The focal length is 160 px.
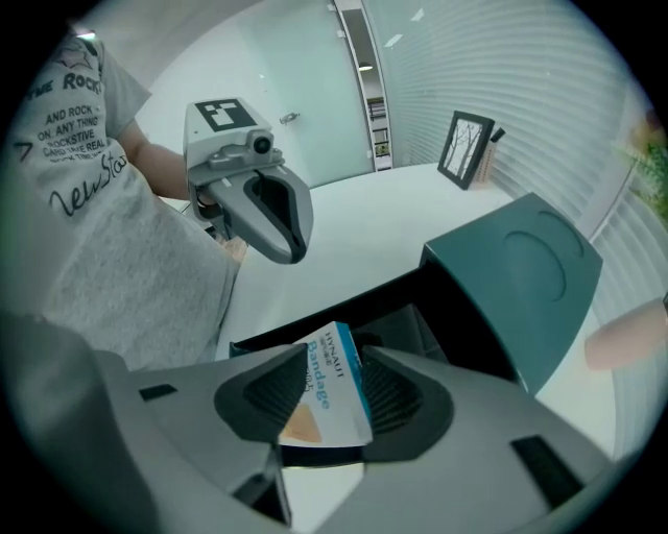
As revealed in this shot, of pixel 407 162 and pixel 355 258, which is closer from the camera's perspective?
pixel 355 258

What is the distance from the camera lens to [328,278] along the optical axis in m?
0.227

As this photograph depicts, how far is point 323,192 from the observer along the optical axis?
389 millimetres

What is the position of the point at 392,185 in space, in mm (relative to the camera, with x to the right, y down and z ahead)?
(131, -188, 328)

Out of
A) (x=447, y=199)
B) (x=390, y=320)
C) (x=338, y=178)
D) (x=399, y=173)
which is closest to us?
(x=390, y=320)

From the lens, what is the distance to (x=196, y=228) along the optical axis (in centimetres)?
20.8

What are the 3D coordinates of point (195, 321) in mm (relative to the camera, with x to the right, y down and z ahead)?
(-201, 79, 174)

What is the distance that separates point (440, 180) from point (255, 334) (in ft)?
1.556

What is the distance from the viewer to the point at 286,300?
0.732 feet

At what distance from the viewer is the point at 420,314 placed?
0.178 metres

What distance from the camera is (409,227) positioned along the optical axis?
241 mm

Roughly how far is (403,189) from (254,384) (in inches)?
15.03

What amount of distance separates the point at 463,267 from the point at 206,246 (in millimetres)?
338

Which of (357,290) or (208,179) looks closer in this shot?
(208,179)

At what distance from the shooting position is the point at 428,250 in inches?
5.11

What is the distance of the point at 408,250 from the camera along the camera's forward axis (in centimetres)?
21.6

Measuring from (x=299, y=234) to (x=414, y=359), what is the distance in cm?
11.5

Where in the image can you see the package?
(328, 392)
